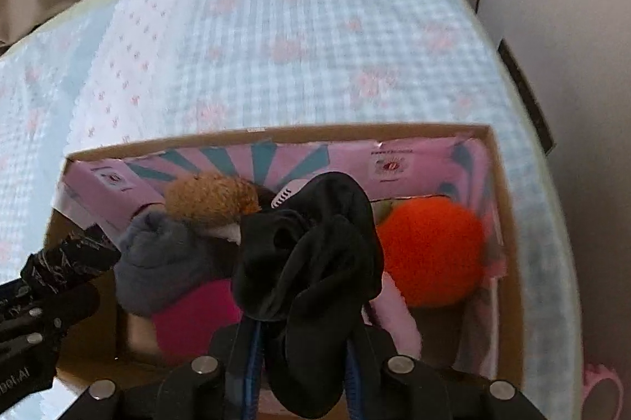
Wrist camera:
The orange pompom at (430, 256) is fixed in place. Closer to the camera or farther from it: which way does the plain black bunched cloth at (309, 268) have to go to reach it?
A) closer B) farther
B
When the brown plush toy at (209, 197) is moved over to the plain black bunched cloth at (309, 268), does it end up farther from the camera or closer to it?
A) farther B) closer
B
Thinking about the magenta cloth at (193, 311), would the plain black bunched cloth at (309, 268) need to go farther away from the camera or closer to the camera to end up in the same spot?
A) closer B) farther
B
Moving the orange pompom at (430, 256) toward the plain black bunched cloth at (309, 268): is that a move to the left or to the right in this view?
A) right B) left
B
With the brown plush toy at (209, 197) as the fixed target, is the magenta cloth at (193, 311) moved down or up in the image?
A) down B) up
B
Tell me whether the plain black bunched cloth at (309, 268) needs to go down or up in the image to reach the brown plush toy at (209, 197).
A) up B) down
A
